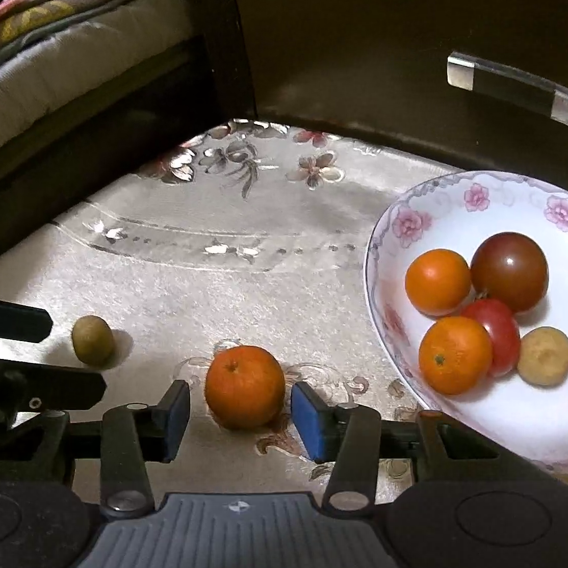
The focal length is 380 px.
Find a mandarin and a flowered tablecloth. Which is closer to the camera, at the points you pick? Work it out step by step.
Mandarin: at (244, 386), depth ~ 14.8 cm
Flowered tablecloth: at (187, 295), depth ~ 21.9 cm
Compare the depths: 14.8 < 21.9
Closer to the camera: mandarin
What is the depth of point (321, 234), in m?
0.228
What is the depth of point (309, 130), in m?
0.295
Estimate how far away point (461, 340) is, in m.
0.121
